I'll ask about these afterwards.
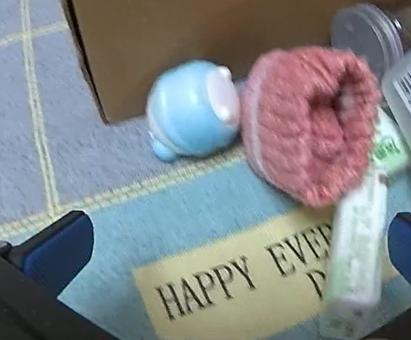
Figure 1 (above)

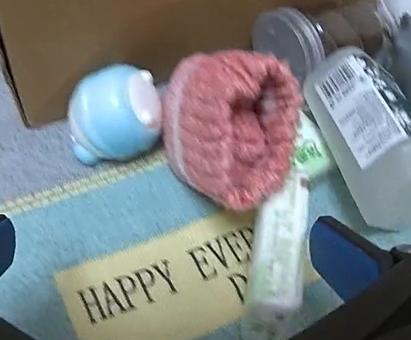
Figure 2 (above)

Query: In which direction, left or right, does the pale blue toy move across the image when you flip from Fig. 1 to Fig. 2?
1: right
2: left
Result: 2
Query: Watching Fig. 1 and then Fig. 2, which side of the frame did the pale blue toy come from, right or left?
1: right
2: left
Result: 1
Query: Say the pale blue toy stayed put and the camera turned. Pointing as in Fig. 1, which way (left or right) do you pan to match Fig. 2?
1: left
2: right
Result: 2
